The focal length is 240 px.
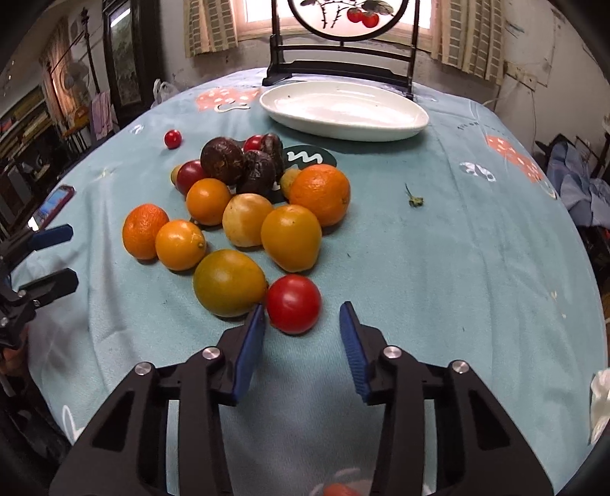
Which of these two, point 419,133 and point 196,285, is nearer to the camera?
point 196,285

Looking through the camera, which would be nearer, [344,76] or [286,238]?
[286,238]

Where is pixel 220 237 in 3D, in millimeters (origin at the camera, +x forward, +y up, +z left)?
(173, 9, 63)

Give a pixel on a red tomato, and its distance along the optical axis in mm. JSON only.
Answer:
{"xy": [294, 303], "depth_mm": 113}

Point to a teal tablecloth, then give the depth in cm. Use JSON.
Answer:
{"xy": [418, 267], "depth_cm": 14.8}

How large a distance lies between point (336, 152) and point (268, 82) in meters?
0.392

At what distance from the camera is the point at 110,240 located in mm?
173

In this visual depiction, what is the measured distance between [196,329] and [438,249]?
176 mm

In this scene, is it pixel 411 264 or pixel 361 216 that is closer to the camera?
pixel 411 264

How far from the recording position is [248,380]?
0.077m

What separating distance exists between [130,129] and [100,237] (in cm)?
35.5

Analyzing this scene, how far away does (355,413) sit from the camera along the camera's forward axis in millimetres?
94

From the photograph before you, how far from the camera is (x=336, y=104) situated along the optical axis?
351 millimetres

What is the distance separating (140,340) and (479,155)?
1.388 ft

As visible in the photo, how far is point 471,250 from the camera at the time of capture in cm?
15.3

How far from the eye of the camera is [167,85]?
872 millimetres

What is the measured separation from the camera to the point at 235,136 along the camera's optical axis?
0.282 m

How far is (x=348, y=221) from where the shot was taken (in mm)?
178

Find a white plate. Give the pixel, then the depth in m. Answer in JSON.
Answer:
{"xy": [344, 126], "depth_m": 0.220}

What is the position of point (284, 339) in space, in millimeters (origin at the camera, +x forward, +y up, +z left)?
(123, -50, 10)
